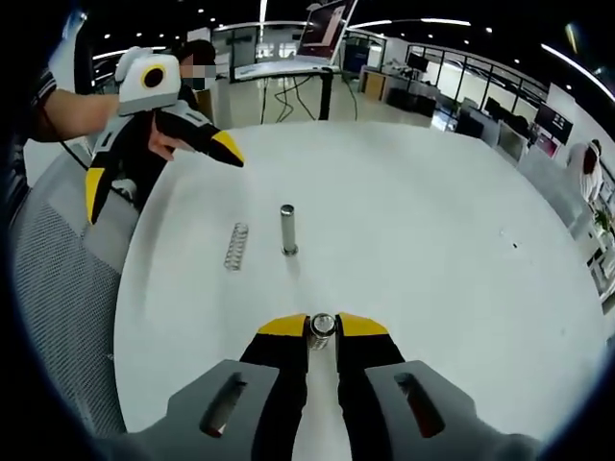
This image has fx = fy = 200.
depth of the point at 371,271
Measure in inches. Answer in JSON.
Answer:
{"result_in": 7.6}
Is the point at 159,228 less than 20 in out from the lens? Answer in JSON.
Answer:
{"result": true}
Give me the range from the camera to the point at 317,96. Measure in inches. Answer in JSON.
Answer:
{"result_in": 122.1}
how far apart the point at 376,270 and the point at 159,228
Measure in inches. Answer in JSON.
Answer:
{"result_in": 10.6}
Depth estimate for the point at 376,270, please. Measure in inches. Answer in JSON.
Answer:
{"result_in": 7.7}
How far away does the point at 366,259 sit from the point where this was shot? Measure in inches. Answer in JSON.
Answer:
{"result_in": 8.0}
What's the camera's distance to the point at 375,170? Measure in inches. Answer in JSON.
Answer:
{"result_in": 12.8}
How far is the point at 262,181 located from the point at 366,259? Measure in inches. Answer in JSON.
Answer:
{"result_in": 7.2}
